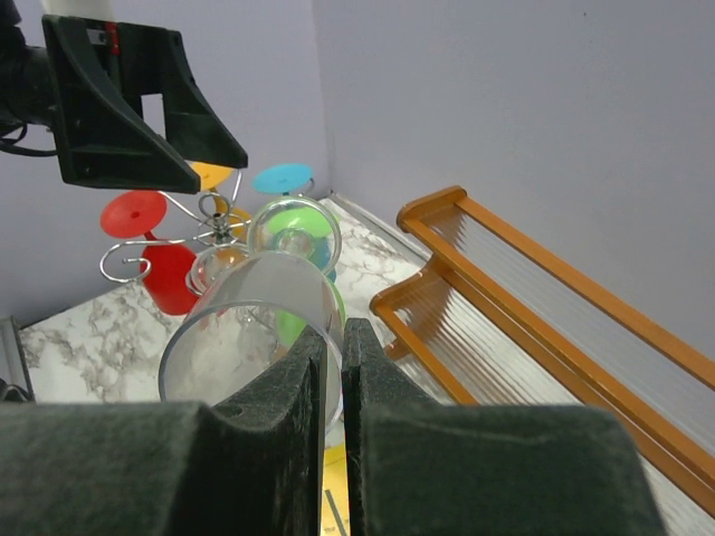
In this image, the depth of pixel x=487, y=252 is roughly 22.5 inches.
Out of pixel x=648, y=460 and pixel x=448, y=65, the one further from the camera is pixel x=448, y=65.
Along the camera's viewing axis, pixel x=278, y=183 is 21.1 inches out.
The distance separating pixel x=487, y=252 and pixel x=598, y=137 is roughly 8.0 inches.
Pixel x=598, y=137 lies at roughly 21.9 inches from the camera.
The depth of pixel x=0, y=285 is 31.4 inches.
